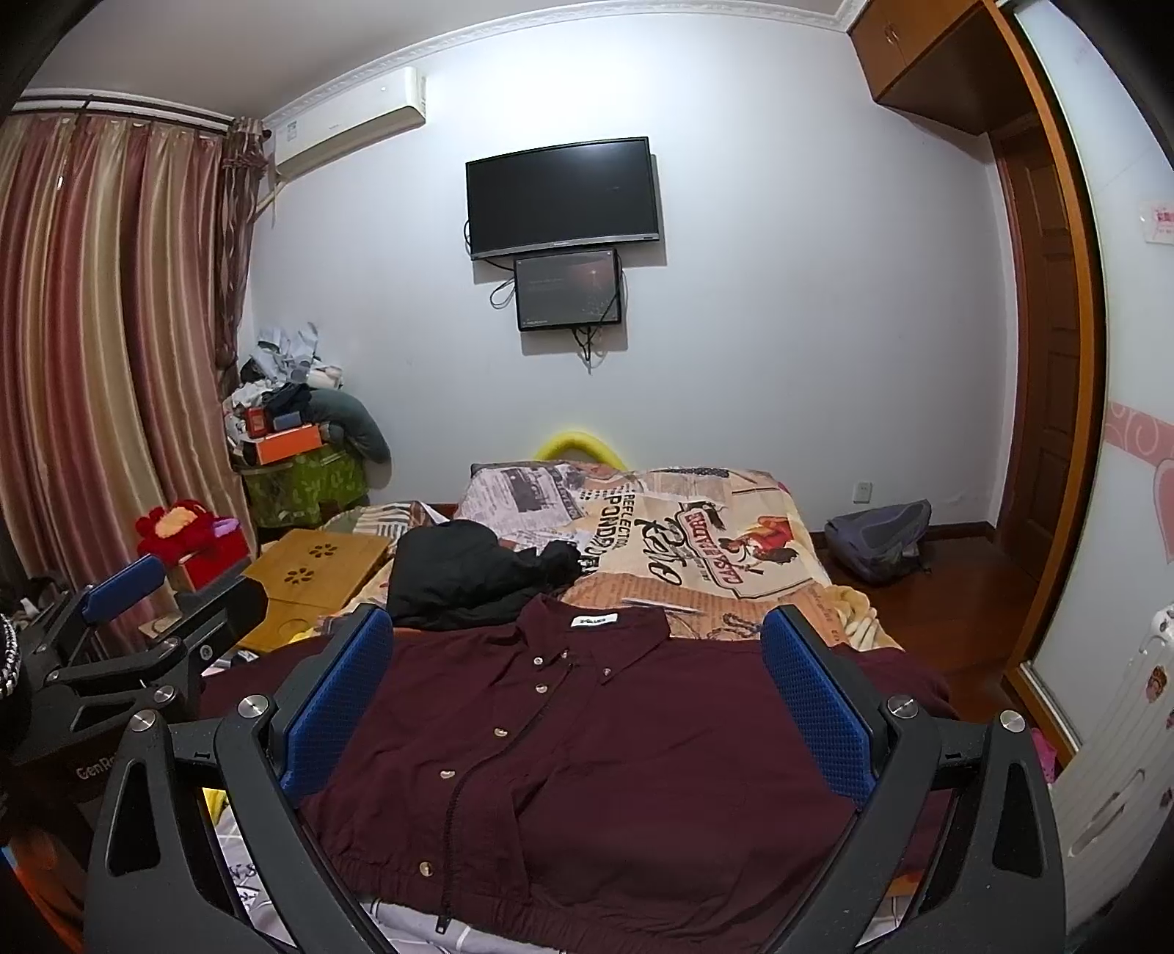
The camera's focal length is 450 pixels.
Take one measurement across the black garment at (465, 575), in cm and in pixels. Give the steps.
Real size: about 29.5 cm
Endpoints: (391, 575), (579, 575)
Size in the image = 579 - 391 = 188 px
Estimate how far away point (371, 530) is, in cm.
128.1
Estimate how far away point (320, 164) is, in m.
1.536
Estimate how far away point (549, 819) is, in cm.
25.4
